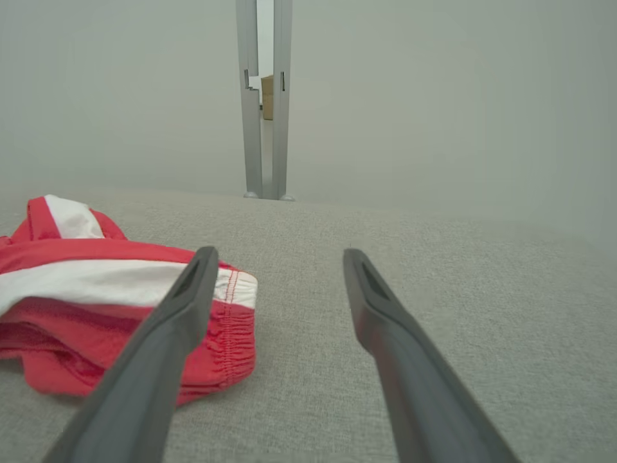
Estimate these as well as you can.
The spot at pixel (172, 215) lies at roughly 36.3cm from the camera.
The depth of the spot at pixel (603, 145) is 65.4cm.
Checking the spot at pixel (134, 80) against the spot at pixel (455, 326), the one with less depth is the spot at pixel (455, 326).
